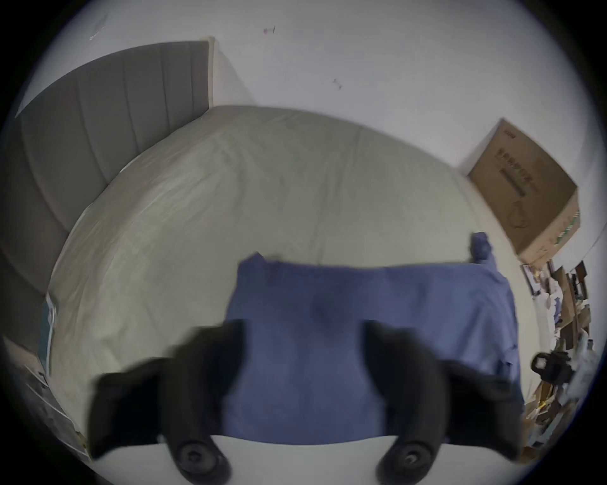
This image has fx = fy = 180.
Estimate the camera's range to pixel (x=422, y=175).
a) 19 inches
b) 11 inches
a
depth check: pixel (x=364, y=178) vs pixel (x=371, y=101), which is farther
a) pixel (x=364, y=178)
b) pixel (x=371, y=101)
b
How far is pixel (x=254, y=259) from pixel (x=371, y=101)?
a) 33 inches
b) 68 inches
a
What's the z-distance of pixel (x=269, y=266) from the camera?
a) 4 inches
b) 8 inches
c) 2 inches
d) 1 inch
b
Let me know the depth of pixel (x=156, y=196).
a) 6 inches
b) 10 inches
b
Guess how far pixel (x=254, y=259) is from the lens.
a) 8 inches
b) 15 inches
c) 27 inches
a
